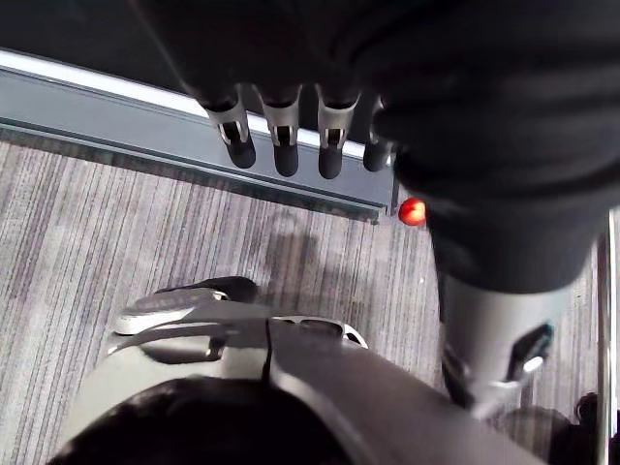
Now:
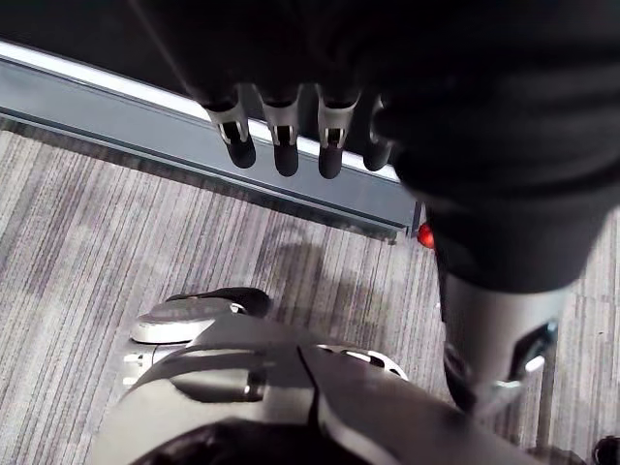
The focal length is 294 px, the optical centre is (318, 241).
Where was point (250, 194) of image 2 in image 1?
[230, 183]
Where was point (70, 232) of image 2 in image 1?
[48, 233]
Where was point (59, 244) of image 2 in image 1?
[38, 246]
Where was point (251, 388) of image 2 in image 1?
[212, 351]
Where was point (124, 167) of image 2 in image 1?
[97, 163]
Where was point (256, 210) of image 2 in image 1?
[237, 199]
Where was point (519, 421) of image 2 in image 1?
hidden
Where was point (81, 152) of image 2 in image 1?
[52, 151]
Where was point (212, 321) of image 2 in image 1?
[193, 308]
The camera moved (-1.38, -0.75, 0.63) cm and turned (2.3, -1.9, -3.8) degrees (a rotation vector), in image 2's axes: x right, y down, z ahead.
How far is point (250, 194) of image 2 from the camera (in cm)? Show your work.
Same point in image 1: (230, 183)
Lens distortion: small
Without the rotation = (230, 183) rotated by (-2.3, 1.9, 3.8) degrees = (245, 190)
Shift in x = 245 - 250 = -5 px, too small to triangulate
Depth by eye ≈ 58.1 cm
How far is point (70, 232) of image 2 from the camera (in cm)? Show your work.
Same point in image 1: (48, 233)
Lens distortion: small
Without the rotation = (48, 233) rotated by (-2.3, 1.9, 3.8) degrees = (67, 228)
Shift in y = 228 - 232 = -4 px, too small to triangulate
Depth by eye ≈ 51.9 cm
